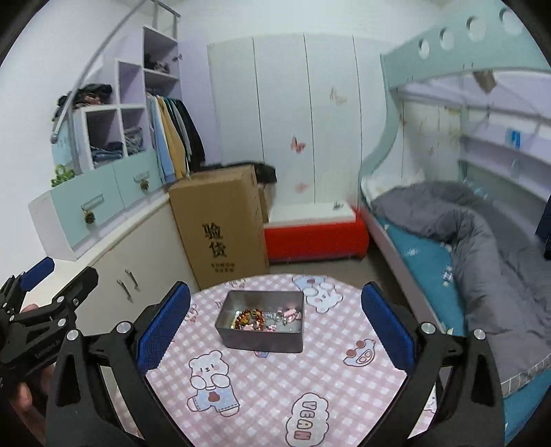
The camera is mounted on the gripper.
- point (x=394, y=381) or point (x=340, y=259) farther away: Point (x=340, y=259).
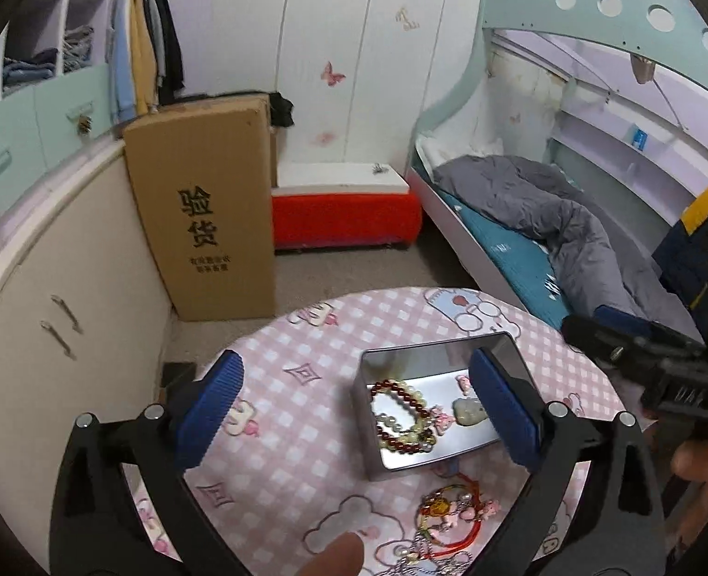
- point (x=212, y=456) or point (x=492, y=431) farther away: Point (x=492, y=431).
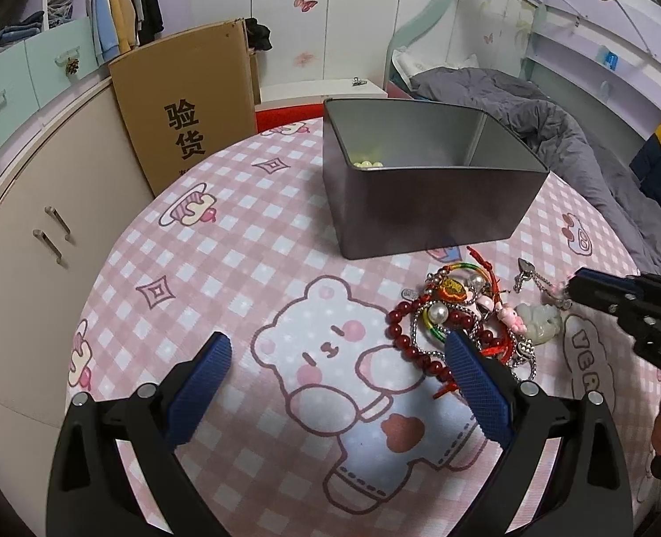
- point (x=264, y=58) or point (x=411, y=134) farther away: Point (x=264, y=58).
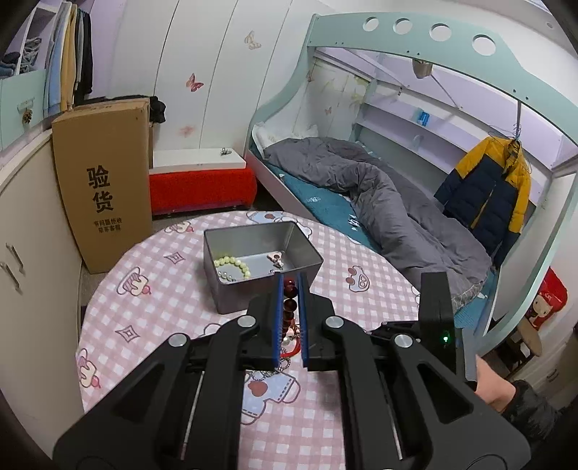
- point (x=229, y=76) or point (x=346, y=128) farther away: Point (x=346, y=128).
